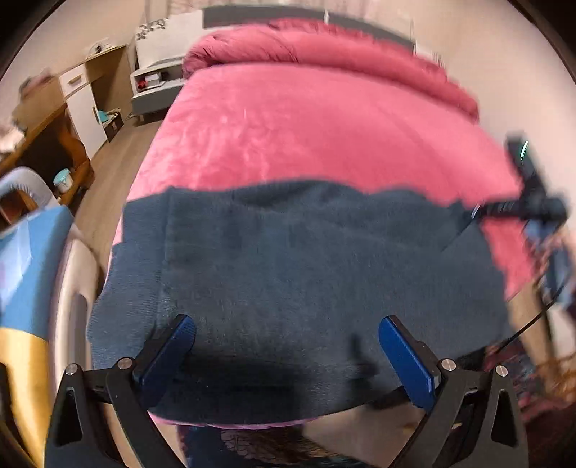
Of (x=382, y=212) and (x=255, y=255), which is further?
(x=382, y=212)

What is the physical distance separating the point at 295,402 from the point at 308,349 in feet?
0.119

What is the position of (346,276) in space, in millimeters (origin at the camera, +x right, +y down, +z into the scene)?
(45, 20, 163)

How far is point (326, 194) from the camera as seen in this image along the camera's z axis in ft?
0.671

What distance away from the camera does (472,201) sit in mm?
329

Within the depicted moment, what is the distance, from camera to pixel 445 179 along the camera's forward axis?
345 mm

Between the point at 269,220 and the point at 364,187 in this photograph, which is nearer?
the point at 269,220

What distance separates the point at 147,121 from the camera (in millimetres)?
1322

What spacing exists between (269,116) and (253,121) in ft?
0.118

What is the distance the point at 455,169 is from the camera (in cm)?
37.8

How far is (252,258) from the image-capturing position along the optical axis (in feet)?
0.509

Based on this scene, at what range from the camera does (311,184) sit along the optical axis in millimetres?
208

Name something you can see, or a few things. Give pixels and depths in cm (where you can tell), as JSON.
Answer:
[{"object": "rolled pink duvet", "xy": [324, 47]}, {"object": "wooden desk", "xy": [43, 126]}, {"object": "pink bed", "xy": [324, 122], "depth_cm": 38.3}, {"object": "grey nightstand", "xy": [155, 83], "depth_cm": 110.8}]

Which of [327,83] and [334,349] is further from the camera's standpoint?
[327,83]

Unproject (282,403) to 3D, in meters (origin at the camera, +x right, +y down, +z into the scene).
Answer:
(-0.003, 0.092, 0.110)

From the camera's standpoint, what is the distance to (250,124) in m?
0.360

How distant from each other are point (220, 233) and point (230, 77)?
704 millimetres

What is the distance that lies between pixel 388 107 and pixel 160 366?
0.739 m
